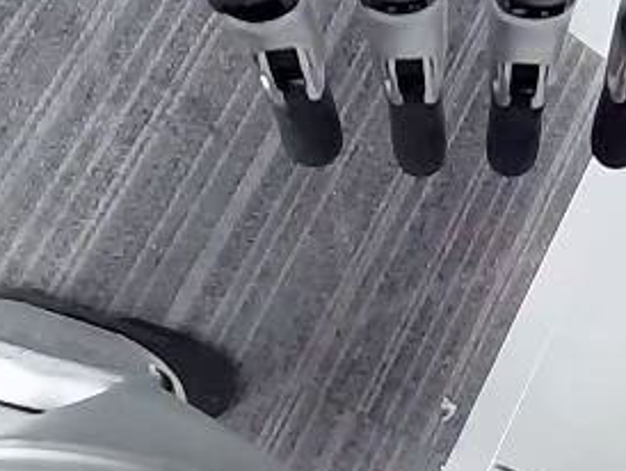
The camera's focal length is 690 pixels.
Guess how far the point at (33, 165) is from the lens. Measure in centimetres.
64.6
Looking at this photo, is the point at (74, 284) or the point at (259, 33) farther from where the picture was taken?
point at (74, 284)
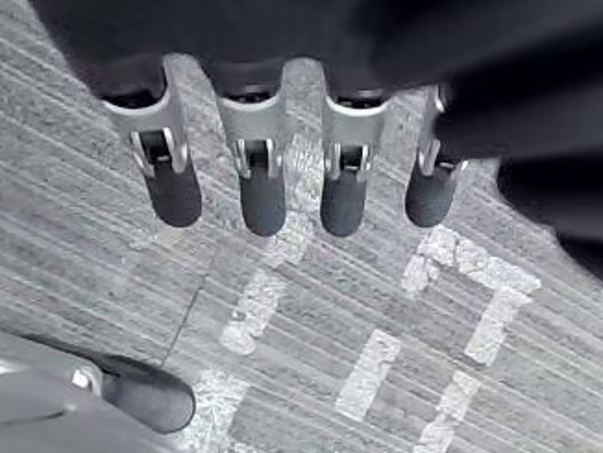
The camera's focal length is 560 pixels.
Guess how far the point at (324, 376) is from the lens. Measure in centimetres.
64.4
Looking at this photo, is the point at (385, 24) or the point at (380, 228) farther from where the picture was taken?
point at (380, 228)
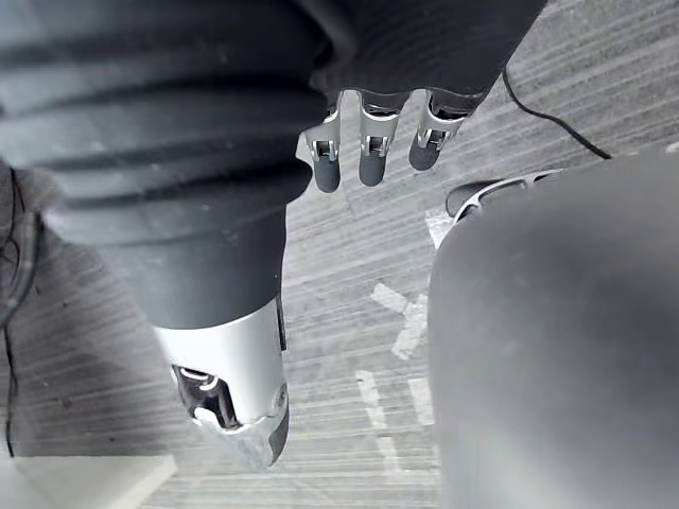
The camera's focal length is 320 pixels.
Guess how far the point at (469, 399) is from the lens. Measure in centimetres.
11.0
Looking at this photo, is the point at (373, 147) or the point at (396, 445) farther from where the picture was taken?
point at (396, 445)
